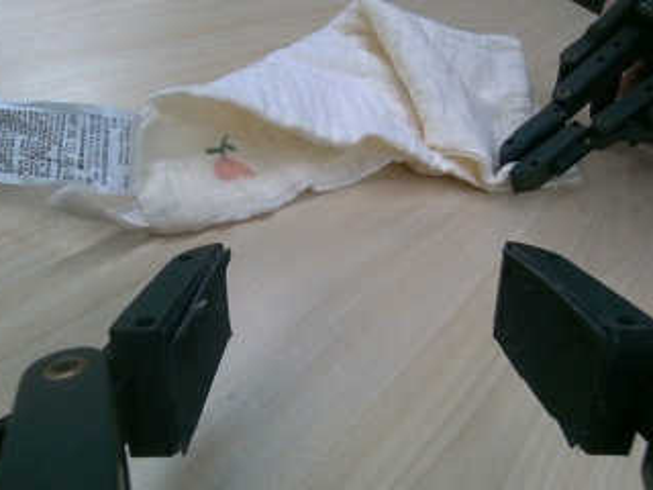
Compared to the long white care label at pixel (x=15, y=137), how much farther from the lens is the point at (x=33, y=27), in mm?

55mm.

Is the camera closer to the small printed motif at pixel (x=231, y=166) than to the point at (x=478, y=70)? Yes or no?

Yes.

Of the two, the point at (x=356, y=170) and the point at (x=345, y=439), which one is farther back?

The point at (x=356, y=170).

